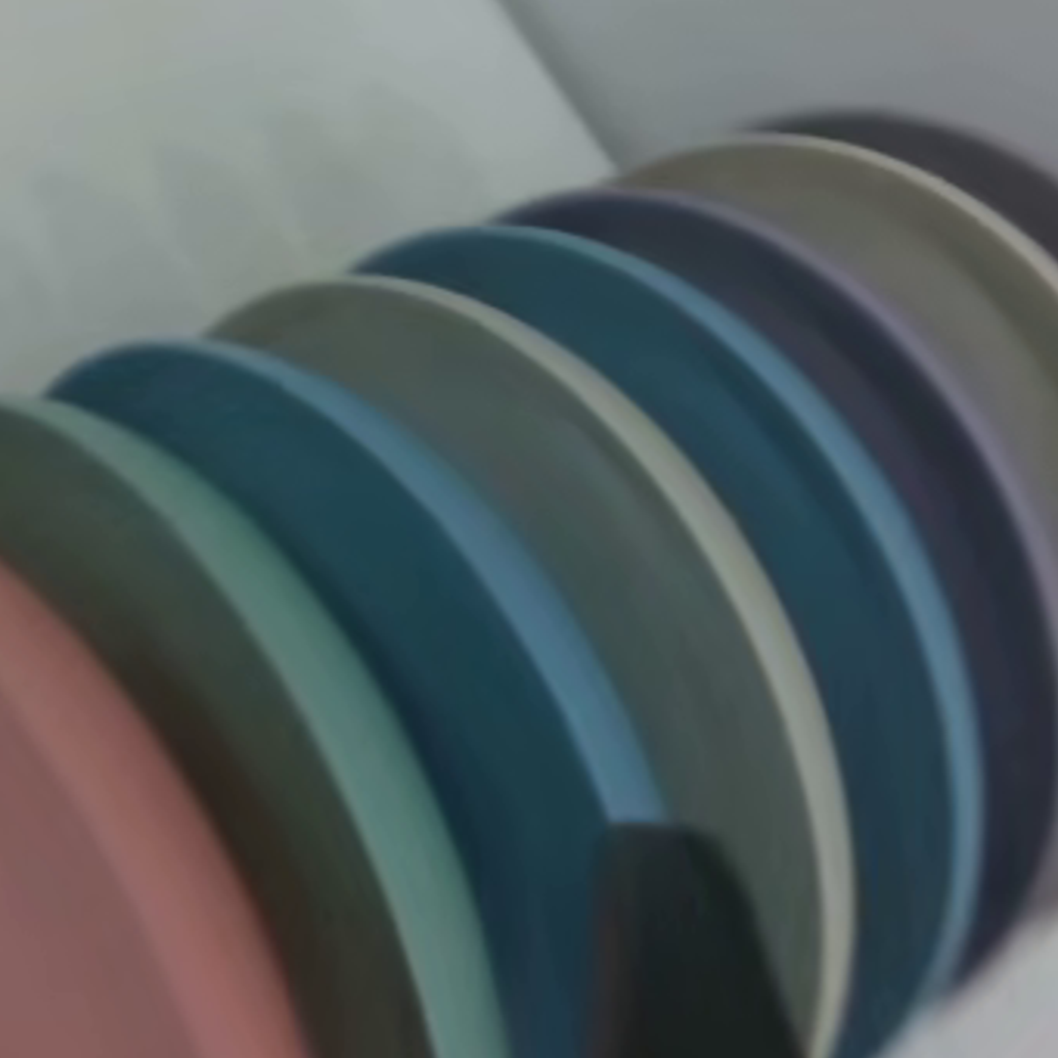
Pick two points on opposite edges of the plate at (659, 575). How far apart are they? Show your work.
Actual size ≈ 12.9 cm
Opposite edges: (353, 279), (851, 881)
Size in the image = √((851 - 353)² + (881 - 279)²) = 781 px
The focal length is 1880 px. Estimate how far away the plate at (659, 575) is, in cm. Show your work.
Distance = focal length × actual size / size in the image = 1880 × 12.9 / 781 = 31.1 cm
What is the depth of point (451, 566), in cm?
27.1
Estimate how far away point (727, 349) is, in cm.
30.9
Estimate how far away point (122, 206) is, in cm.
52.2
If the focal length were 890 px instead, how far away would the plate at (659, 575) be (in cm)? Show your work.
Distance = focal length × actual size / size in the image = 890 × 12.9 / 781 = 14.7 cm
